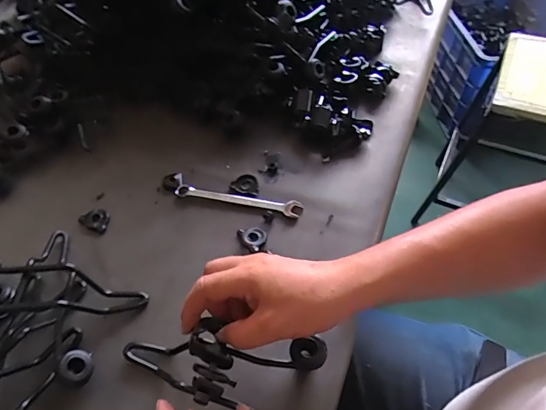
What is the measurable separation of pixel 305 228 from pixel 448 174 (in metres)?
0.91

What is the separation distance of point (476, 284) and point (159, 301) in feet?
1.07

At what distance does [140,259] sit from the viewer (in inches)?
19.40

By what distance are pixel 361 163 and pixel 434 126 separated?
115.8cm

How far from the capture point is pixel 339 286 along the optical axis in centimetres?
32.8

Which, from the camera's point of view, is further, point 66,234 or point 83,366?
point 66,234

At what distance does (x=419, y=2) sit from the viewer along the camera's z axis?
0.74 meters

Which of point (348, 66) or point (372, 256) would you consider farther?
point (348, 66)

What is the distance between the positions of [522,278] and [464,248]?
71 mm

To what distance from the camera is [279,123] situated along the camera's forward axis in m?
0.59

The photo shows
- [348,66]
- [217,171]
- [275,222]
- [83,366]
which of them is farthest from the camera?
[348,66]

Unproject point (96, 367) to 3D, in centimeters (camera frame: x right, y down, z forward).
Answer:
(-17.6, 16.2, 41.0)

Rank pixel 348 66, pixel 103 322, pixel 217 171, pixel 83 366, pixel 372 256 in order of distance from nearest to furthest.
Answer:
pixel 372 256 → pixel 83 366 → pixel 103 322 → pixel 217 171 → pixel 348 66

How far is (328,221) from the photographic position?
0.50 metres

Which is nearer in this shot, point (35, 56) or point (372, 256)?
point (372, 256)

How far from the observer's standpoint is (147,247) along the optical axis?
0.50m

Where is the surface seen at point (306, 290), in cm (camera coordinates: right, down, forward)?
(2.7, 6.8, 32.6)

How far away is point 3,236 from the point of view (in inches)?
20.89

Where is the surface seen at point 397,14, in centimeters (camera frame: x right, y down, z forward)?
(23.0, -35.3, 76.2)

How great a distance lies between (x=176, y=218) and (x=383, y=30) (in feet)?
1.53

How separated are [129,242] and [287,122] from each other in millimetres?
269

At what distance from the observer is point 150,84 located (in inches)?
25.70

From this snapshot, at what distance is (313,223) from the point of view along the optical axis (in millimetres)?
501
